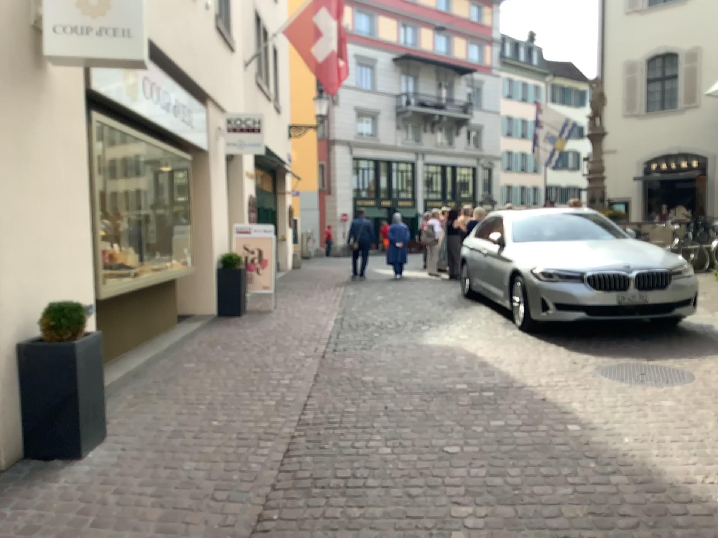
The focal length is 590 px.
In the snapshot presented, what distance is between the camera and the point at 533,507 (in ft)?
8.95

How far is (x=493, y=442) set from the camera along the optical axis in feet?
11.5

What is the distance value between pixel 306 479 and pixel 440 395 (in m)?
1.62

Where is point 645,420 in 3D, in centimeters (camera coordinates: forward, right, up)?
(370, 183, -95)

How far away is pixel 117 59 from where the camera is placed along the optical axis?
3977 mm

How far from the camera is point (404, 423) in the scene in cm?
392

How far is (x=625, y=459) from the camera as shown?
10.4ft

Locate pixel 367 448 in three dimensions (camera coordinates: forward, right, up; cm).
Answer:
(354, 9, -107)

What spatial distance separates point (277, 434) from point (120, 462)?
0.95 meters

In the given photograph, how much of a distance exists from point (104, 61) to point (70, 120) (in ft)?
1.58

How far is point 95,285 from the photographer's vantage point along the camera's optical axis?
189 inches

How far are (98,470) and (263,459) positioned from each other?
2.99 ft

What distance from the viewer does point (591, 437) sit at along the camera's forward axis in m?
3.50

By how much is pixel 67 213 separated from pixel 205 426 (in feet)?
5.75

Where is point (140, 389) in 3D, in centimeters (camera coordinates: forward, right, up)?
(486, -174, -99)

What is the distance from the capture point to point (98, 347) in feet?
12.3

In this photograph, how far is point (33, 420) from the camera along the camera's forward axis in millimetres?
3461
